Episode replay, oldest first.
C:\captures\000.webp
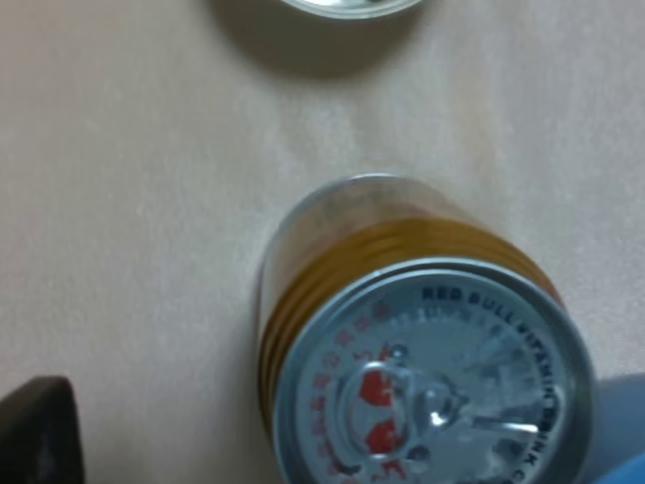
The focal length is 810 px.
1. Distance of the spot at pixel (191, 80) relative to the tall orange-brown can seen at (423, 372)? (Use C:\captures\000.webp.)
4 inches
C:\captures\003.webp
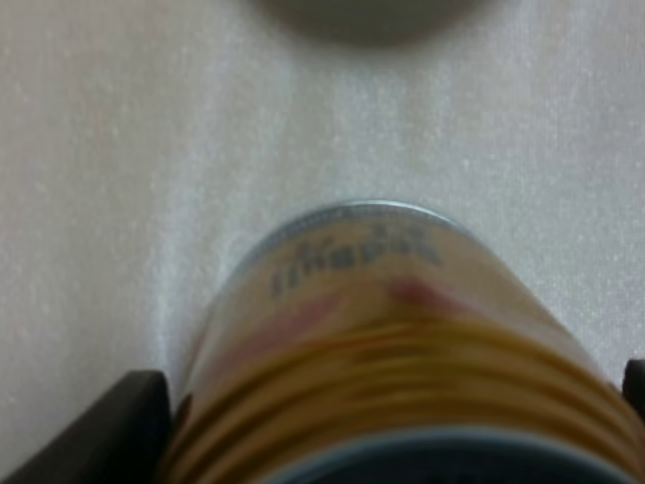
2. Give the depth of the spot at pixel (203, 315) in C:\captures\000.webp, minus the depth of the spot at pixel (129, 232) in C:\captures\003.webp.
3 inches
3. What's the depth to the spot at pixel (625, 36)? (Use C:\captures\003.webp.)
6 inches
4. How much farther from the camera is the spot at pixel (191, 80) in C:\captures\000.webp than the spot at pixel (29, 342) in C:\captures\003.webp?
2 inches
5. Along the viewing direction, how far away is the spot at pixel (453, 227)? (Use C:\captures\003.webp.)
6 inches
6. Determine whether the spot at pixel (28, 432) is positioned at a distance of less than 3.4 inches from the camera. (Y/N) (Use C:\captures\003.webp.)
N
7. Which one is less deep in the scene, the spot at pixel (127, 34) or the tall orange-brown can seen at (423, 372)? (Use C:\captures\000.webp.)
the tall orange-brown can seen at (423, 372)
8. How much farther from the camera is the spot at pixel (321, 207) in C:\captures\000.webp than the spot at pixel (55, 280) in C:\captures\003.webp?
2 inches
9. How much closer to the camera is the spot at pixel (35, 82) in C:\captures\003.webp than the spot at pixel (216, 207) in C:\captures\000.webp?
3 inches
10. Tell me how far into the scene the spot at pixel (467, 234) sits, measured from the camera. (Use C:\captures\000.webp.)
6 inches
